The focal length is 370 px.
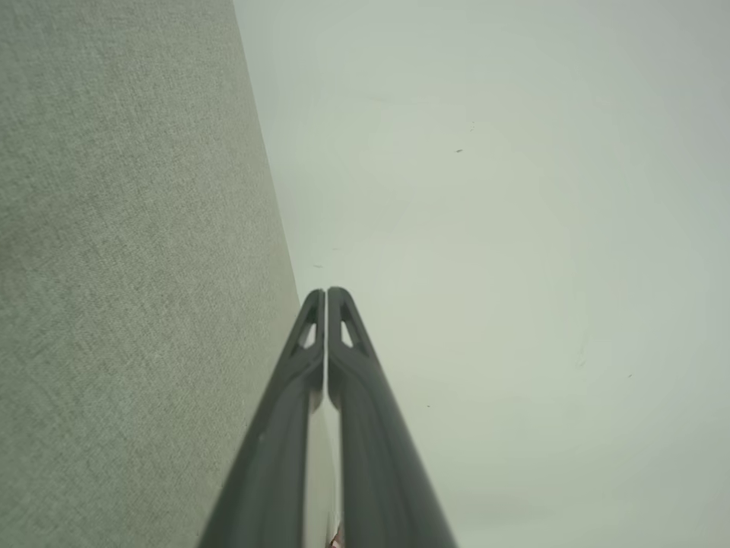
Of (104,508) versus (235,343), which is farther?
(235,343)

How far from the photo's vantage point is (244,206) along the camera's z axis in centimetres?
34.1

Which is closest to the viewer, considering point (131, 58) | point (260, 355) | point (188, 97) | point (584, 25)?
point (131, 58)

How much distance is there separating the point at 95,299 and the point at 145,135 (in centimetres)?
9.8

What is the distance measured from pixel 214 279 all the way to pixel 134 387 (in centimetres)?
10.2

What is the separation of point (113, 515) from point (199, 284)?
135mm

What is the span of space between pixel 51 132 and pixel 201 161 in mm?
126

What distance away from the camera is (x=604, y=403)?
2.155ft

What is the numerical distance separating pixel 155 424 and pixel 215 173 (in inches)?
7.40

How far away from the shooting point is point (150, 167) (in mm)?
192

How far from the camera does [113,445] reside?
15.2 cm

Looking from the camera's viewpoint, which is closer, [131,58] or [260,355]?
[131,58]

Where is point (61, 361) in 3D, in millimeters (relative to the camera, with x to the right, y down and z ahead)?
(-121, 35, 131)

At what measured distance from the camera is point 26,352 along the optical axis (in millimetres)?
117

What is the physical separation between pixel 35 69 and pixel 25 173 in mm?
44

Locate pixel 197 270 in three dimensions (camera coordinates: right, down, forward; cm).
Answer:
(-11.1, -0.3, 23.3)

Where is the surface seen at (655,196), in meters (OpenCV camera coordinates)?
(0.383, -0.102, 0.525)

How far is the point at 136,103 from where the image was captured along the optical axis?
18.7cm

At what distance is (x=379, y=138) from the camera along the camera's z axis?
0.488 m

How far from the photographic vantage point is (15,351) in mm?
114

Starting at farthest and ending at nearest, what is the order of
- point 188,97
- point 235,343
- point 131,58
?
point 235,343
point 188,97
point 131,58

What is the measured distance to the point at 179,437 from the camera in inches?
7.78

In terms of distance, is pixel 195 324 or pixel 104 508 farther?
pixel 195 324
